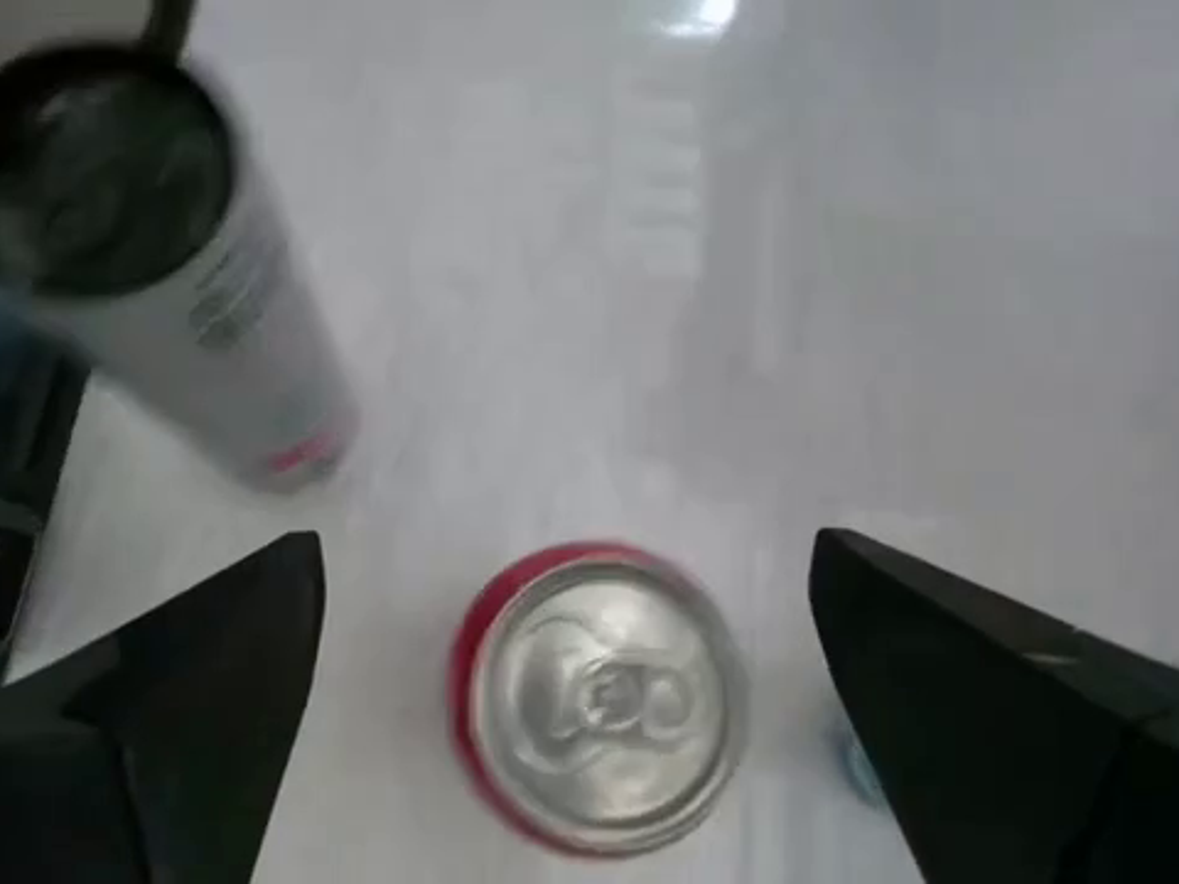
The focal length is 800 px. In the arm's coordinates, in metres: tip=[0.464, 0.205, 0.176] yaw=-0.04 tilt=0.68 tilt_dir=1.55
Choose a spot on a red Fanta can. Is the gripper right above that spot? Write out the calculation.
Red Fanta can: at (607, 696)
Where the gripper would land: (560, 620)
Offset right in the image: about 0.009 m
Offset up in the image: about -0.015 m
Image right, in the arm's axes = (cos(yaw), sin(yaw)) = (cos(-0.04), sin(-0.04)) = (0.999, -0.040)
Image up, in the arm's axes = (-sin(yaw), cos(yaw)) = (0.040, 0.999)
Move = offset right * image right + offset up * image up = 0.009 * (0.999, -0.040) + (-0.015) * (0.040, 0.999) = (0.008, -0.015) m
Goal = tip + move = (0.464, 0.205) + (0.008, -0.015) = (0.472, 0.190) m
Length of the move = sqrt(0.008^2 + (-0.015)^2) = 0.017 m
Lined up (within 0.02 m)? 0.017 < 0.02, so yes
